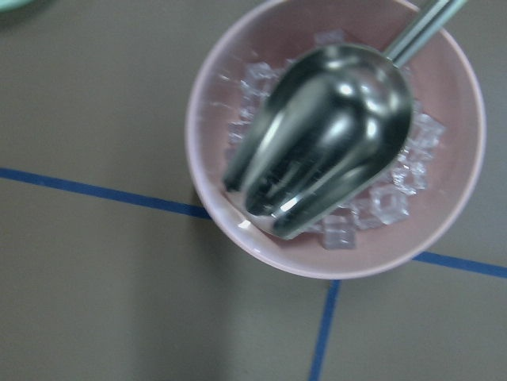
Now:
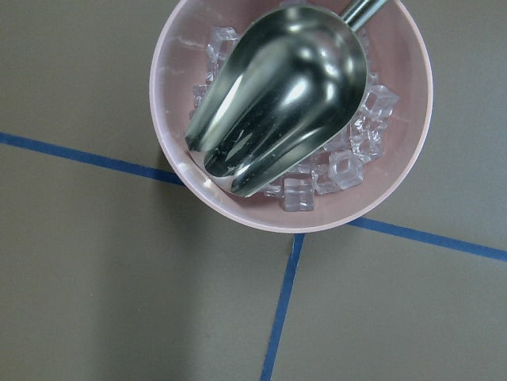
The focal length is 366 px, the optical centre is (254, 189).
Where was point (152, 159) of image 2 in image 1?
[186, 196]
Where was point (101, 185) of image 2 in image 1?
[137, 222]
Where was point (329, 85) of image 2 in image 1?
[372, 120]
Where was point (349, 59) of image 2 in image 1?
[393, 94]
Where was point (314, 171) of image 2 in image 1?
[353, 205]
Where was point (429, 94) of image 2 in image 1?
[480, 125]
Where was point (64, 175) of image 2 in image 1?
[100, 213]
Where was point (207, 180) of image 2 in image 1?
[244, 221]
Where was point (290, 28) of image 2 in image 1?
[330, 65]
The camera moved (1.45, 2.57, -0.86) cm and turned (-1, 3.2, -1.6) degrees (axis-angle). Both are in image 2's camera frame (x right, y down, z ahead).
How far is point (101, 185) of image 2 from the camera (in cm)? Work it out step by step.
In image 1: (137, 222)
Lens distortion: small
Corrected for the turn = (137, 222) rotated by (1, -3.2, 1.6) degrees = (113, 213)
Shift in y = 213 - 185 = 28 px
Pixels from centre = 213 - 189 = 24 px
Depth = (focal length * move down - pixels from centre * move ahead) / shift = (366 * 2.57 - 24 * (-0.86)) / 28 = (940.62 - (-20.64)) / 28 = 961.26 / 28 = 34.3 cm
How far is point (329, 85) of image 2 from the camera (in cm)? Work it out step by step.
In image 1: (372, 120)
Lens distortion: small
Corrected for the turn = (372, 120) rotated by (1, -3.2, 1.6) degrees = (352, 118)
Shift in y = 118 - 85 = 33 px
Pixels from centre = 118 - 189 = -71 px
Depth = (focal length * move down - pixels from centre * move ahead) / shift = (366 * 2.57 - (-71) * (-0.86)) / 33 = (940.62 - 61.06) / 33 = 879.56 / 33 = 26.7 cm
